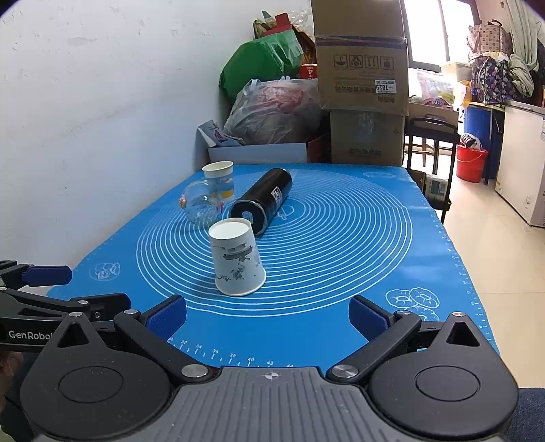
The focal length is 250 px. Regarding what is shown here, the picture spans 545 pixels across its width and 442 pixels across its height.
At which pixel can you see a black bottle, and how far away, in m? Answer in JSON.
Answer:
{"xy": [264, 201], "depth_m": 0.393}

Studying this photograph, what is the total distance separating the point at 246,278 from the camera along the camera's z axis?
284 millimetres

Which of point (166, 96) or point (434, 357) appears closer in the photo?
point (434, 357)

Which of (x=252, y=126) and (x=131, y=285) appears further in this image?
(x=252, y=126)

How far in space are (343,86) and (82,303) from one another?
2.288 feet

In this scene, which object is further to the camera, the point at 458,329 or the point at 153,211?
the point at 153,211

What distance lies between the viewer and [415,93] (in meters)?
0.653

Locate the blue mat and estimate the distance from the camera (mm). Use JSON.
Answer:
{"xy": [341, 238], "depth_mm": 375}

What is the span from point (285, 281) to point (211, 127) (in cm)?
61.6

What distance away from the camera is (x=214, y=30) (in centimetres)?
73.9

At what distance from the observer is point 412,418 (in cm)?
3.6

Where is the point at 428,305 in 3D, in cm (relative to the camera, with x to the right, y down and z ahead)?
(17.1, 7.7, 24.0)

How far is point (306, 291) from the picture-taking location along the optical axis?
0.287 meters

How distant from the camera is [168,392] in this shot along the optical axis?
46mm

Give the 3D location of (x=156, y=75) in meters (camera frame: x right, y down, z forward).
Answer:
(-0.328, -0.448, 0.538)

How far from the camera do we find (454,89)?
58.2 cm

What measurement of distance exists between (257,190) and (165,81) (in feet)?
1.626

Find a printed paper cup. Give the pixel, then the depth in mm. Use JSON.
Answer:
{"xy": [237, 258], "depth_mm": 271}

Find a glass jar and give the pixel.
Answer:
(202, 204)

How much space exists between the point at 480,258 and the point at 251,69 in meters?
1.313

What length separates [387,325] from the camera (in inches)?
3.47
